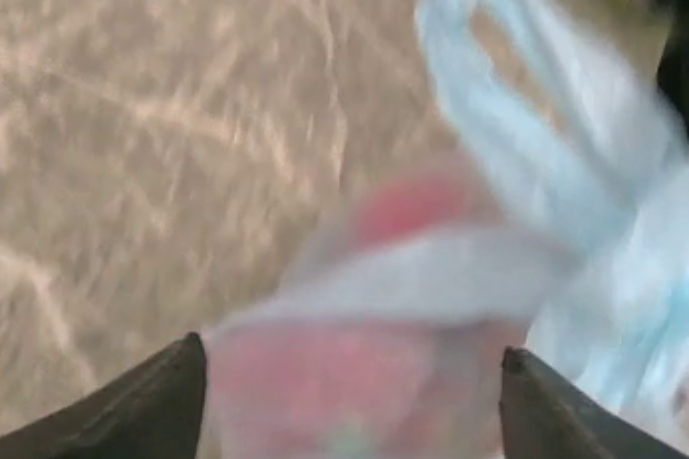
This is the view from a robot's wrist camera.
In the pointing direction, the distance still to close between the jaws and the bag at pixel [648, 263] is 6 centimetres.
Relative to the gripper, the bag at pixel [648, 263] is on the right.
